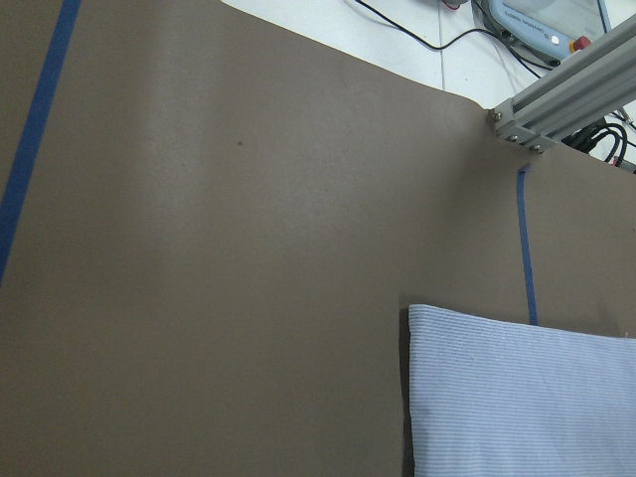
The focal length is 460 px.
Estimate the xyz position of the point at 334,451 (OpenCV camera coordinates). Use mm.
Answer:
(10, 132, 290)

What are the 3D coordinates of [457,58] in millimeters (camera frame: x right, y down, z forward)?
(194, -255, 644)

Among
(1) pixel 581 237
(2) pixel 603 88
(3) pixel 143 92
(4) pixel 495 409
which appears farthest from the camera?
(1) pixel 581 237

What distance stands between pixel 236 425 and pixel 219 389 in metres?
0.023

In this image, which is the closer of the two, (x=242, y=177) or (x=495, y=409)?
(x=242, y=177)

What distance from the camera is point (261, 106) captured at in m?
0.342

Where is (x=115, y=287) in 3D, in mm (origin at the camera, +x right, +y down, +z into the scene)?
(-114, 26, 261)

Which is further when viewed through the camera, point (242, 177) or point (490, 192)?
point (490, 192)

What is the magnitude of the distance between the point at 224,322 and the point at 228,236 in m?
0.056

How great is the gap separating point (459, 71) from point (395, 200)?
35.7cm

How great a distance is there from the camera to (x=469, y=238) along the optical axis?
399mm

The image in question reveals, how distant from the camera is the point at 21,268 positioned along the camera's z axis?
0.242 m

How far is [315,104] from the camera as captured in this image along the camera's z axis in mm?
366

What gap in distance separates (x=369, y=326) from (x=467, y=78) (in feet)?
1.499

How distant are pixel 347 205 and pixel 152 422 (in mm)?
196

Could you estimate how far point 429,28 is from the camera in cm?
63.5

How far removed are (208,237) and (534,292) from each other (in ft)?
0.967

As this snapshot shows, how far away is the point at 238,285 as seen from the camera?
294mm

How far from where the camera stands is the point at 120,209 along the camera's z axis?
275 millimetres

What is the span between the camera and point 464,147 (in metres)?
0.431

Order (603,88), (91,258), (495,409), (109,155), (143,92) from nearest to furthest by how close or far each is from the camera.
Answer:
(91,258) → (109,155) → (143,92) → (495,409) → (603,88)

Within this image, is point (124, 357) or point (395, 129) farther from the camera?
point (395, 129)

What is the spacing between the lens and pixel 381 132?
0.389m
